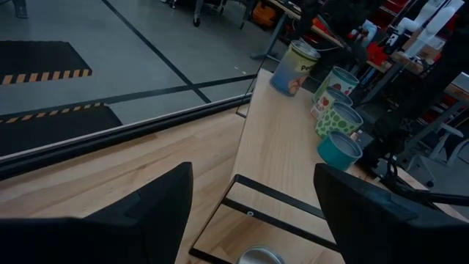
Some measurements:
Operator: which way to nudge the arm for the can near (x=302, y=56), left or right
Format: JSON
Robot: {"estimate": "right"}
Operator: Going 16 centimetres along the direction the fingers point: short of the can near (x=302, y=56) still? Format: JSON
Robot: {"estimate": true}
